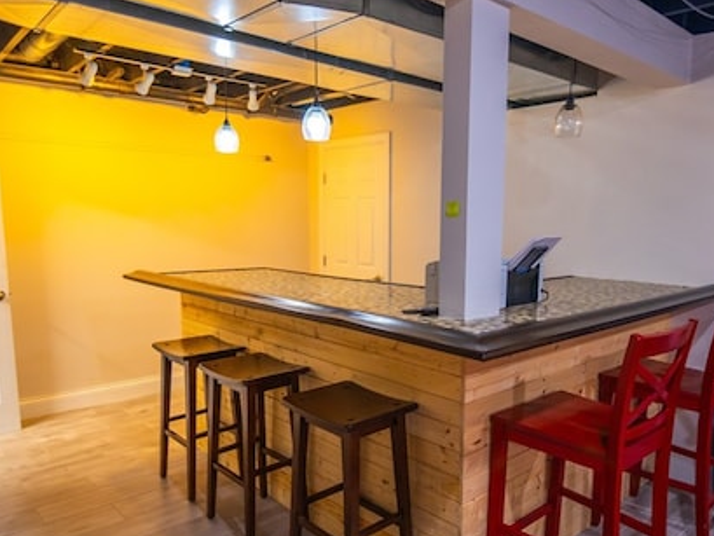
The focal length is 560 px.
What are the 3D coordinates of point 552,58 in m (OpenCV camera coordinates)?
(1.04, -1.11, 2.89)

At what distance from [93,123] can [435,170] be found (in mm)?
2533

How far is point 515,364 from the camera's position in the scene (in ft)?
6.69

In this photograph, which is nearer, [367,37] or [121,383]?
[367,37]

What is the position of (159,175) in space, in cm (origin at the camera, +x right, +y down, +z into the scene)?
(-155, -73, 465)

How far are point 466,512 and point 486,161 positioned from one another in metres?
1.27

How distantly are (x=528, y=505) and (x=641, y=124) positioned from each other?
87.8 inches

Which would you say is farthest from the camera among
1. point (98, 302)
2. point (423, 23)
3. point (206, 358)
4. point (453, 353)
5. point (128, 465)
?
point (98, 302)

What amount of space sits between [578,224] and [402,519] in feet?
7.27

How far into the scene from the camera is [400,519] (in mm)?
2038

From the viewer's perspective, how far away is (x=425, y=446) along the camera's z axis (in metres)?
2.05

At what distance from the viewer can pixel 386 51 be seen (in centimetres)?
267

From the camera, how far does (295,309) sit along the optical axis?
7.58ft

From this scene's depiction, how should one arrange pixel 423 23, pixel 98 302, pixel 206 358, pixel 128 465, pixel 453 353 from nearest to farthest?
pixel 453 353, pixel 423 23, pixel 206 358, pixel 128 465, pixel 98 302

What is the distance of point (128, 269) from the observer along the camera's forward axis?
181 inches

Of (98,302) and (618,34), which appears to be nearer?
(618,34)

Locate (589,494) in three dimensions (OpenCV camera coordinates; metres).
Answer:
(1.09, 1.07, 2.47)

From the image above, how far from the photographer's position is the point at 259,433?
9.00 feet

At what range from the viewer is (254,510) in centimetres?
245

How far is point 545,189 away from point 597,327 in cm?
179

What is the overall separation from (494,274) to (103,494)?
235cm

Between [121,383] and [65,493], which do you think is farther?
[121,383]

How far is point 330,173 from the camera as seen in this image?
5.32 meters
